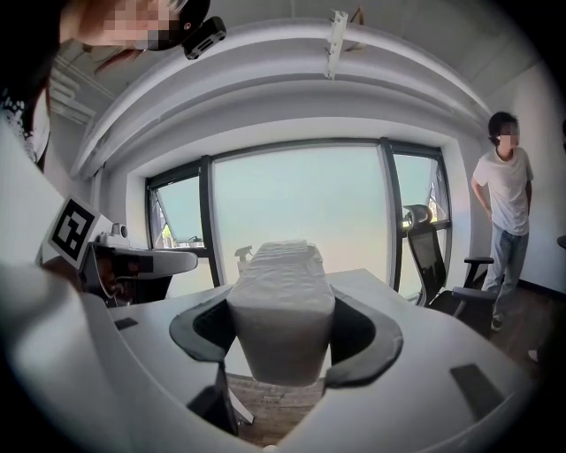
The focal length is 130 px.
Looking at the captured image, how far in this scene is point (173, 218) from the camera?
1.265m

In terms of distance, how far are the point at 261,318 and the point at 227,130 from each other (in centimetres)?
102.1

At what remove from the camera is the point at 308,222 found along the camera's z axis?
107.6 centimetres

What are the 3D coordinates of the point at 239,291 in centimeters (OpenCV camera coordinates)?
(-2.8, 4.2, 7.5)

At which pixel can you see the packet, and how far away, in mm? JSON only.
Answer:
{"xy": [282, 304], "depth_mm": 66}

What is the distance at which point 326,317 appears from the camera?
2.55 inches

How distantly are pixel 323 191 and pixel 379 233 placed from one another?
0.625 metres

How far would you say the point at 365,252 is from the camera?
1048mm

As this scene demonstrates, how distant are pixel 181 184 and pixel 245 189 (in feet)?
2.514

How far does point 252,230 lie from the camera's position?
111.4 cm

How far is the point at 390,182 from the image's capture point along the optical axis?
92.1cm

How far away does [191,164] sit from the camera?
1.049 meters

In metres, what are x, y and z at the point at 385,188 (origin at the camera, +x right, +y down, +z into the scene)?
(0.879, -0.310, 0.993)

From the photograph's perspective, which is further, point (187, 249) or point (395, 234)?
point (187, 249)

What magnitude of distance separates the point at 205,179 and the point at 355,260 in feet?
4.838

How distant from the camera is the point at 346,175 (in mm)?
1034

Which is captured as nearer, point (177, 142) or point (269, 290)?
point (269, 290)

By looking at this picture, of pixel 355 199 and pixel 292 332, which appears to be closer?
pixel 292 332
